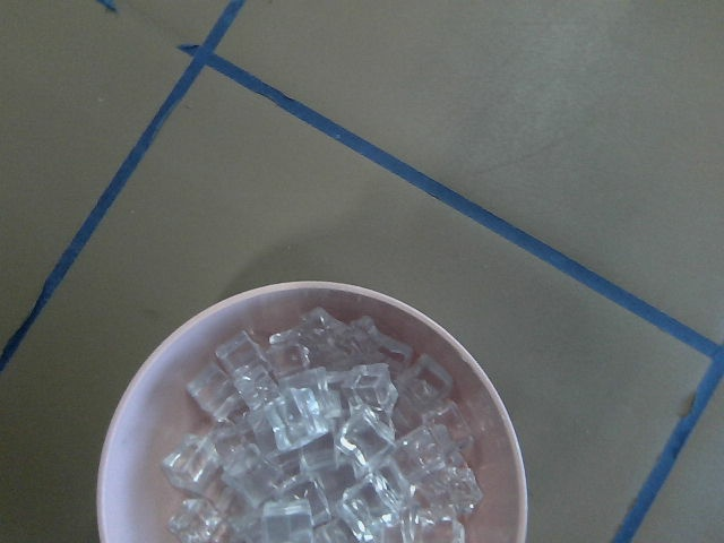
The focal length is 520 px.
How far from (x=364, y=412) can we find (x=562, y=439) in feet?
0.467

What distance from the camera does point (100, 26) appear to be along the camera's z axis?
0.378m

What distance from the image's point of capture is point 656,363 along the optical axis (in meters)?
0.340

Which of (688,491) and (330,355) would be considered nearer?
(330,355)

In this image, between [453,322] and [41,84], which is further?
[41,84]

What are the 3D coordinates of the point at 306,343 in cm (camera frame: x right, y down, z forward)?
(-3.3, 4.3, 30.4)

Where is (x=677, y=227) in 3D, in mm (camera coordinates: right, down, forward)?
(209, -28, 348)

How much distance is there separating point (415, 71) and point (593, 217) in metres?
0.157

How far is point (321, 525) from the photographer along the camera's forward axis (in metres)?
0.281

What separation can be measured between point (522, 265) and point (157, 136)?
0.878ft

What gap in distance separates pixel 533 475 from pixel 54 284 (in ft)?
1.137

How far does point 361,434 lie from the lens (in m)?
0.284

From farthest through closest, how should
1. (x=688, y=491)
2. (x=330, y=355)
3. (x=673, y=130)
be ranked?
(x=673, y=130) → (x=688, y=491) → (x=330, y=355)

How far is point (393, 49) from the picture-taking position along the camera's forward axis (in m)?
0.367

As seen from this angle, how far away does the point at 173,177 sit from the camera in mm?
365

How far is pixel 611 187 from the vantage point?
1.155 feet

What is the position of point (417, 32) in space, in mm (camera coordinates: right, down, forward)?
(38, -167, 367)

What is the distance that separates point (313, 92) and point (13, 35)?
227 mm

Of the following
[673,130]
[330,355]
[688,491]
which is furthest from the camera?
[673,130]

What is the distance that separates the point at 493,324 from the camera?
347 millimetres

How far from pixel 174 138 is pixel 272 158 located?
0.233ft

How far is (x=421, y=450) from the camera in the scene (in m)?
0.286

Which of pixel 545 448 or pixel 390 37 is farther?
pixel 390 37
